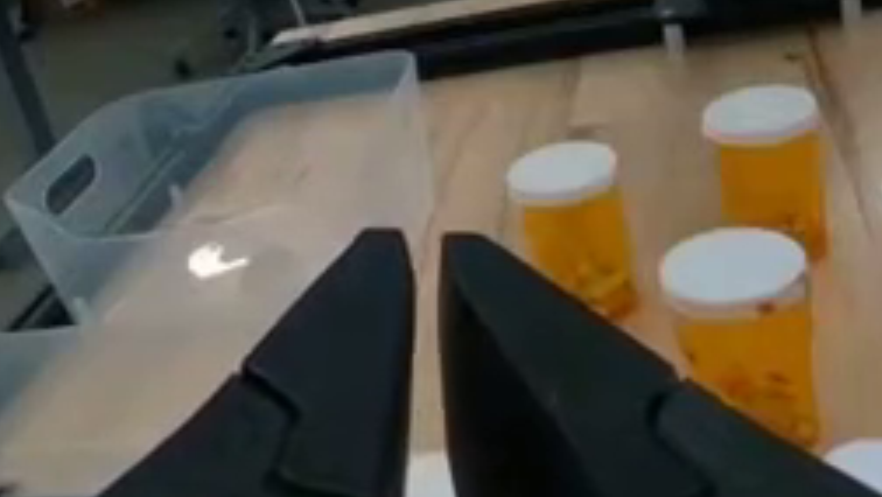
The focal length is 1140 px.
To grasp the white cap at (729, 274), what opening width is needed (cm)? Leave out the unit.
4.5
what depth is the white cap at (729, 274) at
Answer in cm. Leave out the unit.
35.9
